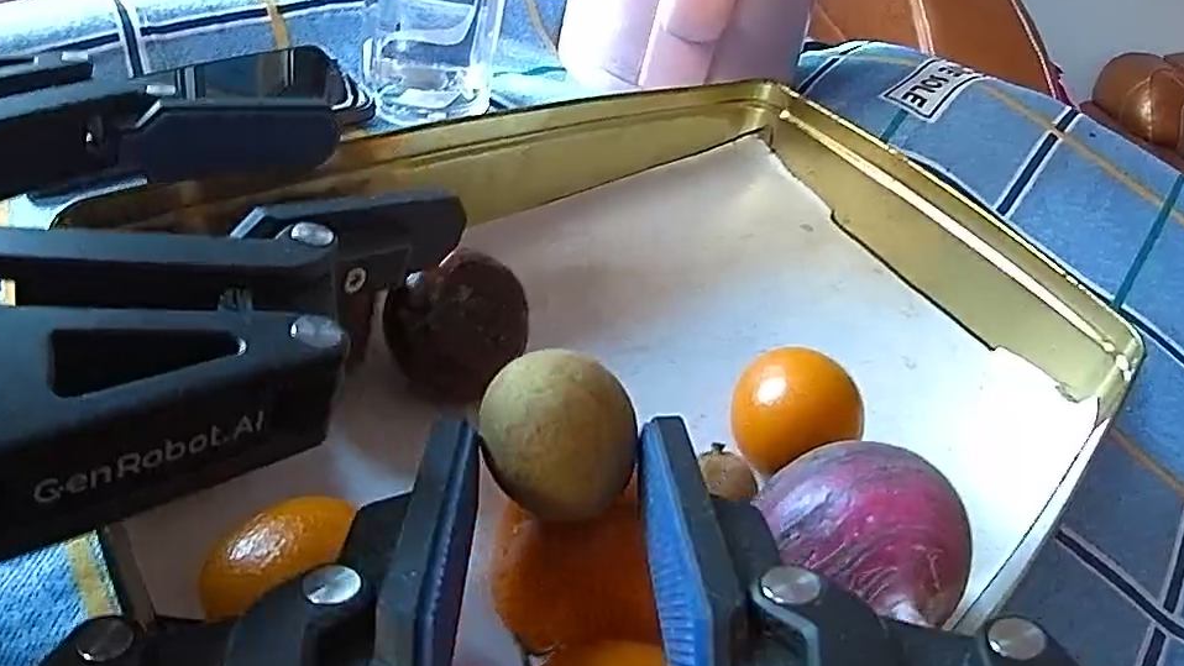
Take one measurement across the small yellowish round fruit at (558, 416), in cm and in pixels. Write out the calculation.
Physical size ~ 2.8 cm
Endpoints: (558, 350), (558, 520)
Apparent size = 520 - 350 = 170 px
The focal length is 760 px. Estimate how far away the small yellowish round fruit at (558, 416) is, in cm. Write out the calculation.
Distance = focal length * physical size / apparent size = 760 * 2.8 / 170 = 12.5 cm
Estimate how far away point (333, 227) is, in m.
0.130
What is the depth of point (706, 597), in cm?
7.5
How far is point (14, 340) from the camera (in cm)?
7.1
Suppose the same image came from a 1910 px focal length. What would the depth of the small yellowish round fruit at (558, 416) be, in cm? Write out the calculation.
Distance = focal length * physical size / apparent size = 1910 * 2.8 / 170 = 31.5 cm
